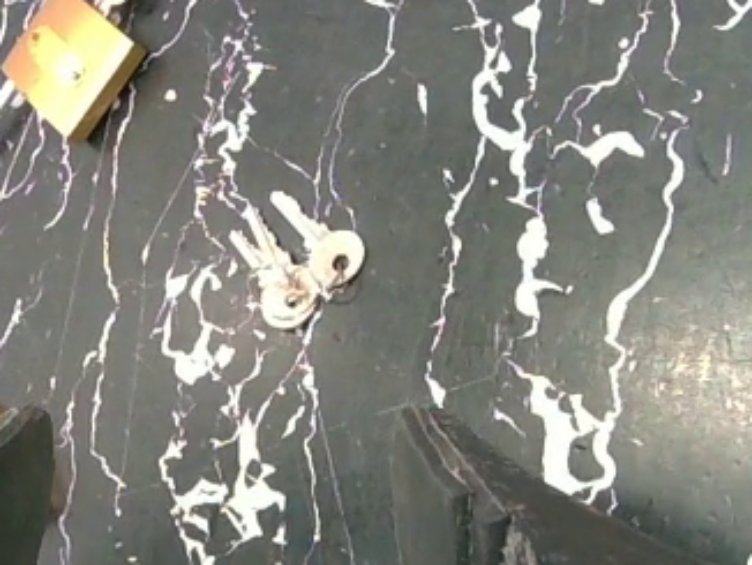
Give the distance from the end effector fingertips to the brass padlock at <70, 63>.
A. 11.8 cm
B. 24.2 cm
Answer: B.
